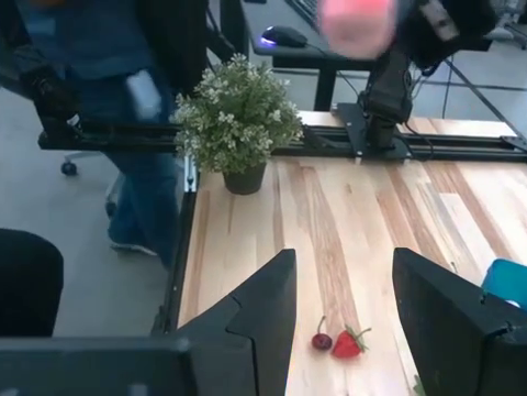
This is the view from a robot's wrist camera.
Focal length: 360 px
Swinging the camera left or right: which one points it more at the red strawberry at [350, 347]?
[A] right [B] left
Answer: [A] right
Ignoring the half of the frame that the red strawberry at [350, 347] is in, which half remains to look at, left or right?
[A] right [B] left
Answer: [B] left
